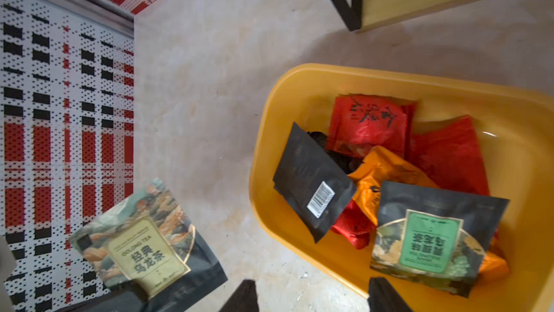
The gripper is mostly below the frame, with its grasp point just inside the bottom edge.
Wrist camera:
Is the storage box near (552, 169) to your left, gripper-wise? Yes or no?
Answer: no
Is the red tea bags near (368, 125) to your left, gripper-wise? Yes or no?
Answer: no
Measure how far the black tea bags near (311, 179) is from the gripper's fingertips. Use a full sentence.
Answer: Distance from the claw tips to the black tea bags near (311, 179) is estimated at 130 mm.
